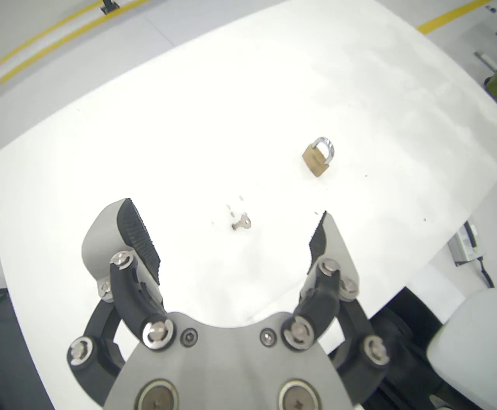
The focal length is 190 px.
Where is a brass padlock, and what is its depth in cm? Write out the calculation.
Pixel: (318, 164)
Endpoints: (310, 144), (328, 166)
Size in the image = sqrt((328 - 310)**2 + (166 - 144)**2) = 28 px
Physical size ~ 4.2 cm
Depth = focal length * physical size / size in the image = 190 * 4.2 / 28 = 28.5 cm
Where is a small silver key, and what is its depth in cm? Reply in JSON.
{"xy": [244, 222], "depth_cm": 27.6}
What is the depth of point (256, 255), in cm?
26.4
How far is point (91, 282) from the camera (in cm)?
26.1
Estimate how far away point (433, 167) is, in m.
0.307
